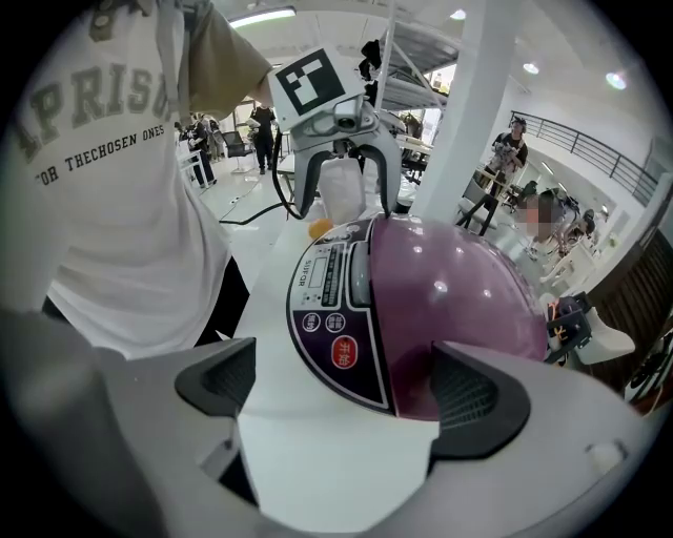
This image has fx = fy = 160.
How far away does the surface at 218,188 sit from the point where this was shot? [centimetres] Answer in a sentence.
Seen from the camera, the surface at 218,188 lies at a depth of 228.1 centimetres.

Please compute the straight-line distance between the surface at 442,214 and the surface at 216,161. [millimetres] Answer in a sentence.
As the crow flies, the surface at 442,214 to the surface at 216,161 is 5248 millimetres.

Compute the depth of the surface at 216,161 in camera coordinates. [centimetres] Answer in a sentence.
Relative to the camera, the surface at 216,161 sits at a depth of 315.3 centimetres.

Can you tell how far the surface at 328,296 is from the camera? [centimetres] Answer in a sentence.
The distance from the camera to the surface at 328,296 is 13.7 centimetres.

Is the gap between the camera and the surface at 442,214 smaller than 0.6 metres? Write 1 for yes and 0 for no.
0

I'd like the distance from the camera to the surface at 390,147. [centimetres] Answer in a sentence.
In this image, the depth of the surface at 390,147 is roughly 15.0 centimetres.

